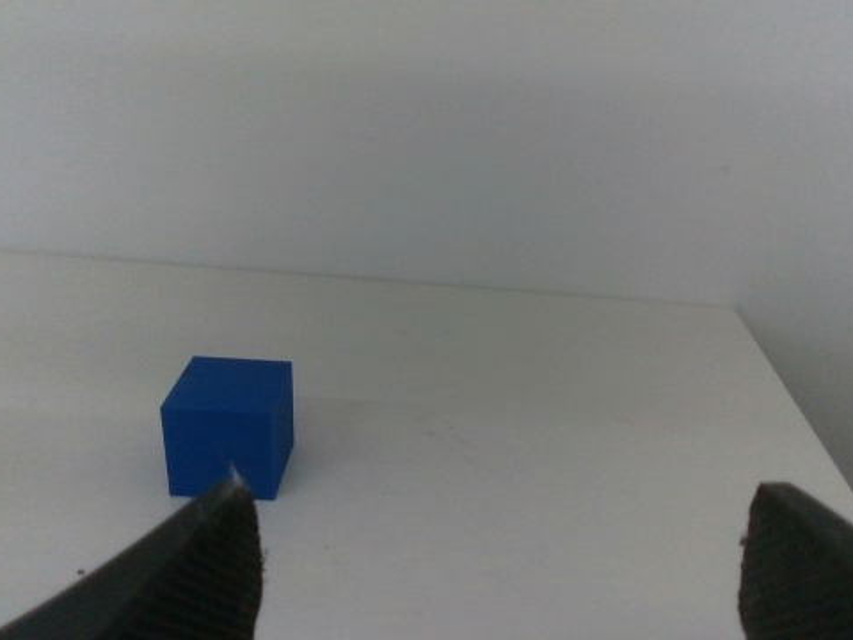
Is the blue cube near (228, 406) inside 18 cm of the manipulator's finger tips? Answer in JSON.
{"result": false}
